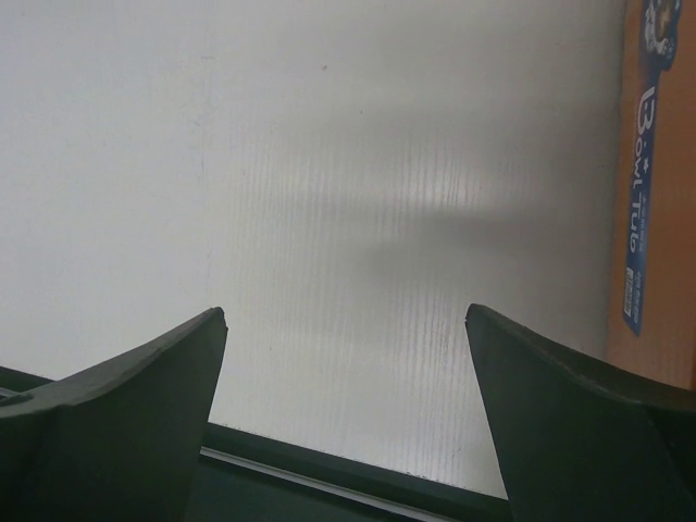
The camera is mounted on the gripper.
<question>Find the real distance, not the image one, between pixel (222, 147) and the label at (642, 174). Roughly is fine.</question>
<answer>239 mm.</answer>
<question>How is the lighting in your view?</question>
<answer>It is rather dim and uneven, with a soft sheen and shadows on the pale surface.</answer>
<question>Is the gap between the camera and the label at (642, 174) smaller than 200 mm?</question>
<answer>Yes.</answer>
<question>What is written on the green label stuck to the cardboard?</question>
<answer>The label is blue, not green; it says "Bowl Tub".</answer>
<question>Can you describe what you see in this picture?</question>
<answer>Your two dark gripper fingers are over a mostly bare, whitish surface with a dark edge at the bottom, and part of an orange-brown box with a blue label shows on the right.</answer>
